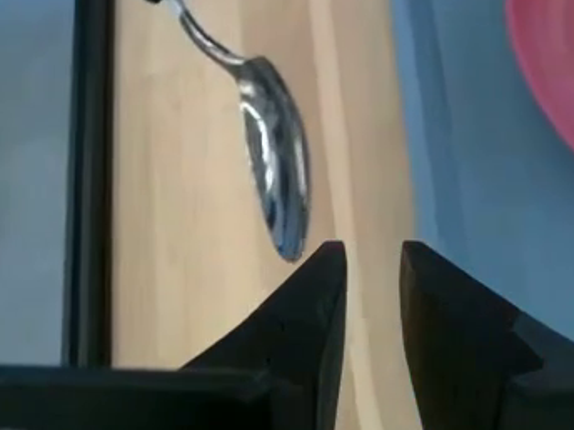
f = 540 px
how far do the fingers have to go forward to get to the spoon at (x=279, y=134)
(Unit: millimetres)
About 48 mm.
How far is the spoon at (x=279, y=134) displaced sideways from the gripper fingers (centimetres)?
2.1 cm left.
